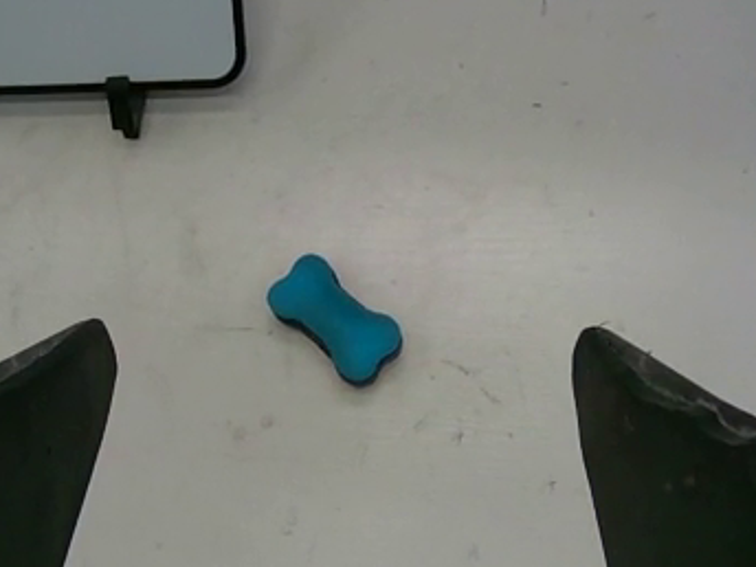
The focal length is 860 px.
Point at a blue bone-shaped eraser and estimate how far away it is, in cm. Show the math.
Location: (359, 339)
Edges: (288, 274), (384, 363)
Apparent size = sqrt((384 - 288)^2 + (363 - 274)^2) = 131 px
Real size ≈ 7.0 cm
Distance from the camera = focal length * real size / apparent size = 860 * 7.0 / 131 = 46.0 cm
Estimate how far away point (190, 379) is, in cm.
46.5
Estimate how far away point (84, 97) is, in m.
0.533
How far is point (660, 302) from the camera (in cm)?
45.6
